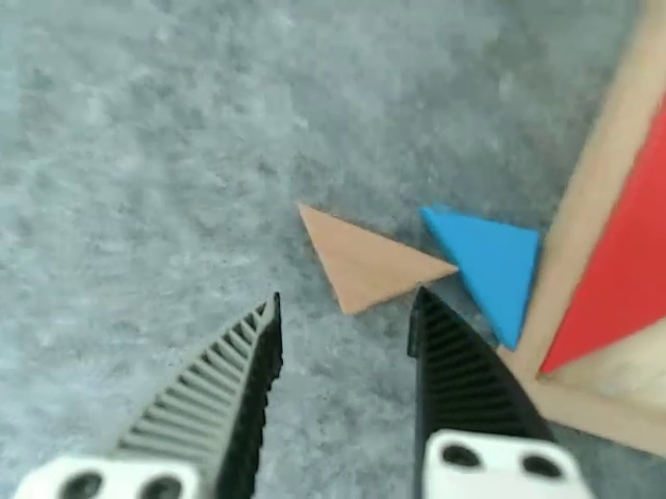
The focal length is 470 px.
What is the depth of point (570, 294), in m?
0.13
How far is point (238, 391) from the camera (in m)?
0.09
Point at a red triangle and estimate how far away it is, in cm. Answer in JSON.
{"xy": [624, 277], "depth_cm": 13.3}
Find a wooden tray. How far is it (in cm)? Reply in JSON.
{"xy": [589, 199], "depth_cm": 12.9}
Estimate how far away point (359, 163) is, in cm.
13.4
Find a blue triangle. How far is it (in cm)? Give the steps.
Position in the image: (489, 260)
Endpoints: (463, 281), (538, 233)
Size in pixels = √((538 - 463)² + (281 - 233)²) = 89 px
Actual size ≈ 2.4 cm
Depth = focal length · actual size / size in pixels = 470 · 2.4 / 89 = 12.7 cm
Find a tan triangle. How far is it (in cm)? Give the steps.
Position in the image: (365, 266)
Endpoints: (346, 313), (378, 234)
Size in pixels = √((378 - 346)² + (313 - 234)²) = 85 px
Actual size ≈ 2.4 cm
Depth = focal length · actual size / size in pixels = 470 · 2.4 / 85 = 13.3 cm
